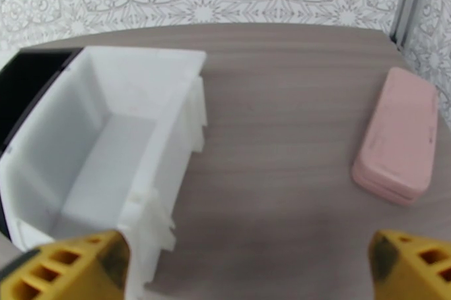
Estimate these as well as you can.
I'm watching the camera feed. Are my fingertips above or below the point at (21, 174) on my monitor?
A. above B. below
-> B
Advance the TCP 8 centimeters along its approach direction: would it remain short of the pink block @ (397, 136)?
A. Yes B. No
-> A
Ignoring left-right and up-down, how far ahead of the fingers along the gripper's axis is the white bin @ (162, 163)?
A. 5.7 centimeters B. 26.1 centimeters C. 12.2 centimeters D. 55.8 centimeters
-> A
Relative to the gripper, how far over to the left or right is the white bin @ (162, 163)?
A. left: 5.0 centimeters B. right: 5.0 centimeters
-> A
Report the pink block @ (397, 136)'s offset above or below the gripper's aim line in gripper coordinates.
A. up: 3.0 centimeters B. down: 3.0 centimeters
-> B
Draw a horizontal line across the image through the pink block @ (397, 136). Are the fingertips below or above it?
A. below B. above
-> A
